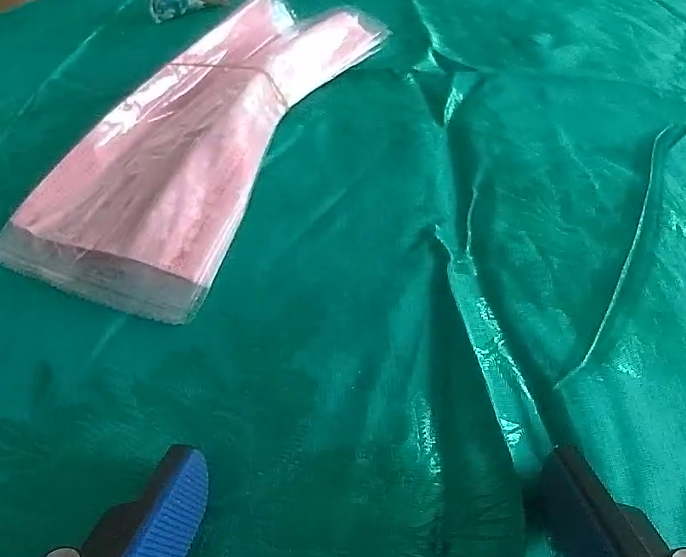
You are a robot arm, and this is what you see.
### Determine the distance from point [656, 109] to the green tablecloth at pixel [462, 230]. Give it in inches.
6.2 in

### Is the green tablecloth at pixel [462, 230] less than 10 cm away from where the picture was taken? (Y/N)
N

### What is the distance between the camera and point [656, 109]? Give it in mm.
231 mm

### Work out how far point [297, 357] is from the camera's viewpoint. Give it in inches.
5.5 in

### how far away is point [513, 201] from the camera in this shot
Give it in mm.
180 mm

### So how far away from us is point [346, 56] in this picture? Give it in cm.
24.2 cm

